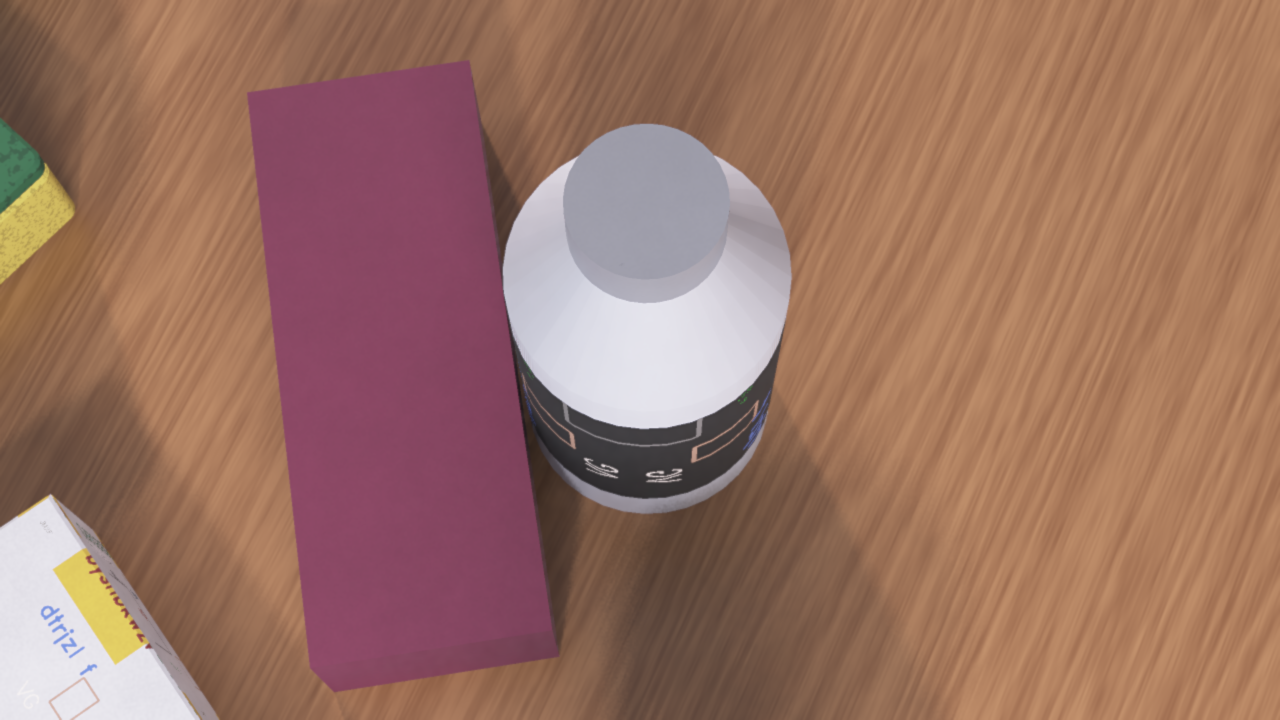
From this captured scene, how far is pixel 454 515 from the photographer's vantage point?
1.463ft

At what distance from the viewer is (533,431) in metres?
0.486

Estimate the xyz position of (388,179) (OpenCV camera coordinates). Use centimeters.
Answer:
(-5.7, -4.1, 46.9)

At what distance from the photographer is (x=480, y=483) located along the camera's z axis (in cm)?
44.8

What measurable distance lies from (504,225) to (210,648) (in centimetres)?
12.2

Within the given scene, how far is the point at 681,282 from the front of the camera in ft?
1.221

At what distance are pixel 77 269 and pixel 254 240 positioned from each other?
0.141ft

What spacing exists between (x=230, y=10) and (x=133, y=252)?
0.068 meters

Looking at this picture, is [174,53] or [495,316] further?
[174,53]

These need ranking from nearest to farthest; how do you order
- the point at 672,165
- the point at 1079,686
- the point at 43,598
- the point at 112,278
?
the point at 672,165
the point at 43,598
the point at 1079,686
the point at 112,278

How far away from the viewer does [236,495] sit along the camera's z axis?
48.3cm

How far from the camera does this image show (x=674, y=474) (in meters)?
0.448

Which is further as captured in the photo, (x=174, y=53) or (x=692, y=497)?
(x=174, y=53)

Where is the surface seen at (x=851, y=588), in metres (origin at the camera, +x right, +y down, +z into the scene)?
(0.049, 0.053, 0.476)

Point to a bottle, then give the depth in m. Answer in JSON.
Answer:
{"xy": [647, 318], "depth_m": 0.384}

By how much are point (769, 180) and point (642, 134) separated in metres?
0.135

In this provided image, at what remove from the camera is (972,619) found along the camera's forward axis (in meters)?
0.473

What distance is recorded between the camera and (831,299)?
0.497m
